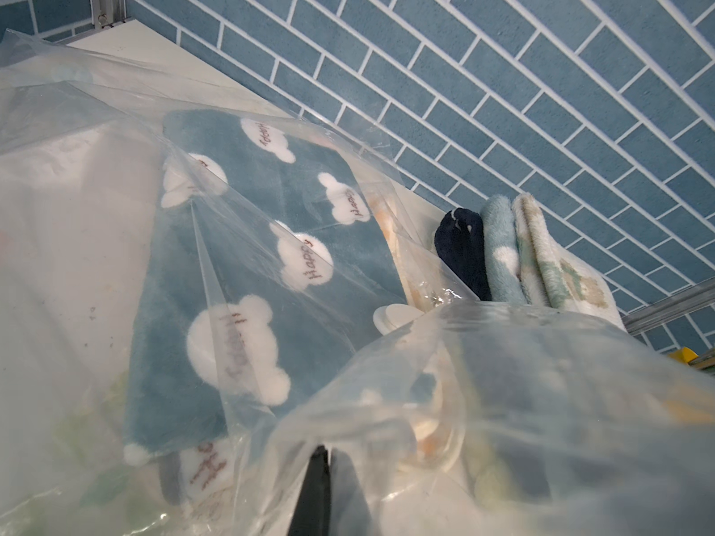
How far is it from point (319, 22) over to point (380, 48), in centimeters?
9.3 cm

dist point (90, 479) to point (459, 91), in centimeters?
57.8 cm

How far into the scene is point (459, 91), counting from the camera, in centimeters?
48.6 cm

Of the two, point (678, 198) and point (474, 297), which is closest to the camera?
point (474, 297)

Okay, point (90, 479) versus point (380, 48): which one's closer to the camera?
point (90, 479)

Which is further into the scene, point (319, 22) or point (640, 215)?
point (640, 215)

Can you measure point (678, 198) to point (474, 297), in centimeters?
47.0 cm

